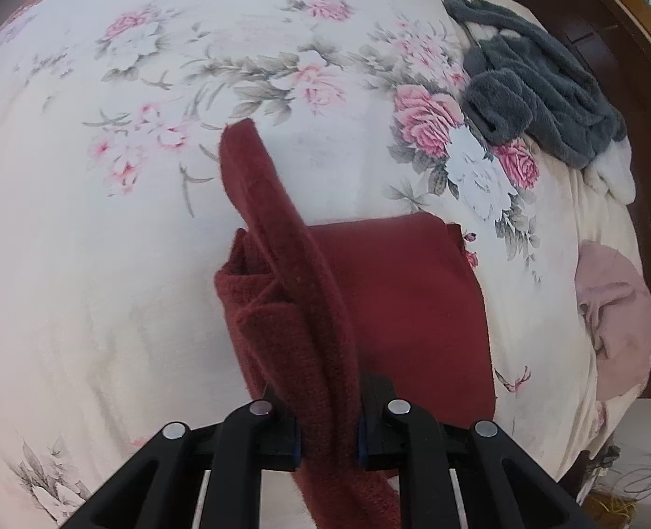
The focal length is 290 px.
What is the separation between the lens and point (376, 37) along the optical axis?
0.397 meters

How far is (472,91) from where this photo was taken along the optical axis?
15.47 inches

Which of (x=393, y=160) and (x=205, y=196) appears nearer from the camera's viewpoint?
(x=205, y=196)

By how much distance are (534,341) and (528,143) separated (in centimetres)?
38.8

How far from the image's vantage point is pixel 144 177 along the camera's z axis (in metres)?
0.286

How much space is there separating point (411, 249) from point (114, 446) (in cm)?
42.9

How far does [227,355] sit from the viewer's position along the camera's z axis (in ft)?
0.903

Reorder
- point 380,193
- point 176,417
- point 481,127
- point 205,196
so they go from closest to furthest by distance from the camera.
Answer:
point 176,417 < point 205,196 < point 380,193 < point 481,127

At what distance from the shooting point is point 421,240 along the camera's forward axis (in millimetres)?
342

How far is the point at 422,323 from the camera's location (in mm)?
321

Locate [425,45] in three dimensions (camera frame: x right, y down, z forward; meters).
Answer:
(0.196, -0.438, 0.421)

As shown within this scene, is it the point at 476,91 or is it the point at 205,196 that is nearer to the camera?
the point at 205,196

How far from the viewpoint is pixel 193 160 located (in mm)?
305

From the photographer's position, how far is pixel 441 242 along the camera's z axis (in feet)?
1.140

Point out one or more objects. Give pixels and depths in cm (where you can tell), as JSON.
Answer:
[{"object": "headboard", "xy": [645, 102]}, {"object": "dark red knitted garment", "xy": [398, 298], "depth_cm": 32.1}, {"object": "pale pink cloth", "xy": [617, 307]}, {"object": "grey fleece garment", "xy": [538, 98], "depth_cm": 36.9}, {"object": "bed", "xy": [96, 242], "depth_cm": 25.7}]

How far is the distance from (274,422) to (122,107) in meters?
0.439

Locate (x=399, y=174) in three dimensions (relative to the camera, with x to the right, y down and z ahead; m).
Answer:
(0.097, -0.119, 0.357)

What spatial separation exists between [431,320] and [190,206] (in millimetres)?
311
